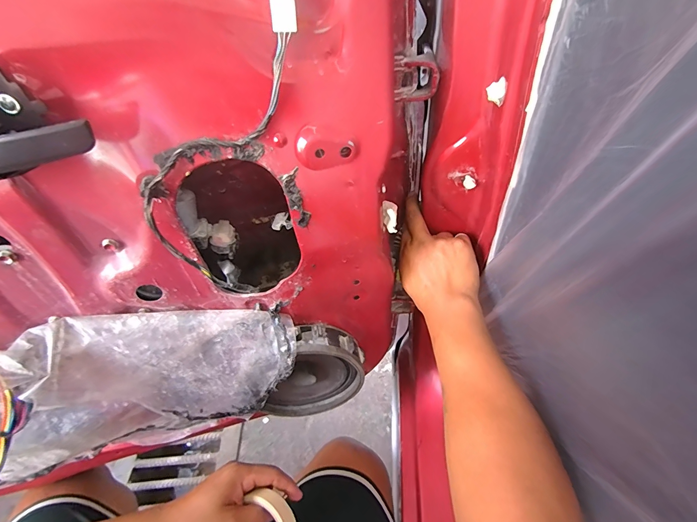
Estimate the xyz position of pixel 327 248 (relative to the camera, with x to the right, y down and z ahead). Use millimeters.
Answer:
(-21, -13, 348)

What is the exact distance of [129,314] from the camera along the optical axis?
0.374 meters

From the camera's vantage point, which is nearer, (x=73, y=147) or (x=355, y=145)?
(x=73, y=147)

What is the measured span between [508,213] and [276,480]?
40.7cm

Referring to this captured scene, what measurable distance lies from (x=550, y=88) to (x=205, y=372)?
43.9cm

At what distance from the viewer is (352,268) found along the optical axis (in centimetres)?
37.4

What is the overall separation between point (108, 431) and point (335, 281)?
1.248 feet

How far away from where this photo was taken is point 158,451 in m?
0.883

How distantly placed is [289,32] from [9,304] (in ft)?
1.244

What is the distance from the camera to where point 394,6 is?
1.011 ft

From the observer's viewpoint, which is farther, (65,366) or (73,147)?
(65,366)

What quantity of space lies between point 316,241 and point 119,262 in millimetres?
197

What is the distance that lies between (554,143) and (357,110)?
15.7cm

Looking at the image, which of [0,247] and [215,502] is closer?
[0,247]

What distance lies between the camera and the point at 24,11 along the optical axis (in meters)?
0.212

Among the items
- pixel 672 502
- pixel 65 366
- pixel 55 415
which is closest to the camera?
pixel 672 502

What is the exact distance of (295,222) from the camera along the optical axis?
0.318 m

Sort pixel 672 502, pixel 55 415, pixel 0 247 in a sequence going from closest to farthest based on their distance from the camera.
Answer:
pixel 672 502, pixel 0 247, pixel 55 415

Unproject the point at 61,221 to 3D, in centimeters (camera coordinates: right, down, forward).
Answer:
(-25.2, -3.5, 29.4)

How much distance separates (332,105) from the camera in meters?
0.275

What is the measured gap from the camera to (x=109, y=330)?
14.35 inches

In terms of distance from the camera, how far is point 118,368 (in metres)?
0.384

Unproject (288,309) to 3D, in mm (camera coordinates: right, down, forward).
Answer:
(-71, 58, 401)
